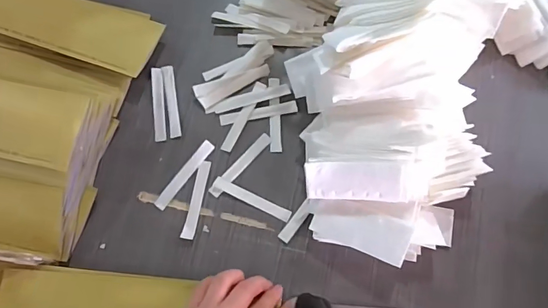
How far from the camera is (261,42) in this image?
488mm

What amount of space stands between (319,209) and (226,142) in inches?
5.28

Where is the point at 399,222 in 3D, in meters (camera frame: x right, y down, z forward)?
(0.124, 0.068, 0.397)

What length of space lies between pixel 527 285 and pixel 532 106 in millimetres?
212

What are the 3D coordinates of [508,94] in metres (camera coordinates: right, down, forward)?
(0.286, -0.073, 0.489)

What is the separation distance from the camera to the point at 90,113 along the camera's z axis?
0.42 m

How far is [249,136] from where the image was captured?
1.538 ft

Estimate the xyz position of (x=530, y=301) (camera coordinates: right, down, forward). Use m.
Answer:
(0.270, 0.155, 0.422)

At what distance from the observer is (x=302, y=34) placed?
492mm

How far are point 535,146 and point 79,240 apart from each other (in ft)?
1.73

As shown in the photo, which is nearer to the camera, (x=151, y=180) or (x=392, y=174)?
(x=392, y=174)

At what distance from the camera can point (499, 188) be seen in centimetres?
46.1

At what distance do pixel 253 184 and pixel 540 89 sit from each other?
369 millimetres

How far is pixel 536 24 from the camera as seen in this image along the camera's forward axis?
1.531 feet

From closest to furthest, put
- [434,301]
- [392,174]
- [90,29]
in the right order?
1. [392,174]
2. [434,301]
3. [90,29]

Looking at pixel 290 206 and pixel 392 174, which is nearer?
pixel 392 174

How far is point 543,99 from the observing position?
0.49m

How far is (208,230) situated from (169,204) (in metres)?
0.05

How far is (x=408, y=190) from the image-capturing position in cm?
38.8

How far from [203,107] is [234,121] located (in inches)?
1.59

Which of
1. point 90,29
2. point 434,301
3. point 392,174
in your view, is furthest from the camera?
point 90,29

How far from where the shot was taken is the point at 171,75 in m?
0.49

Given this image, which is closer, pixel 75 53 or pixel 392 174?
pixel 392 174
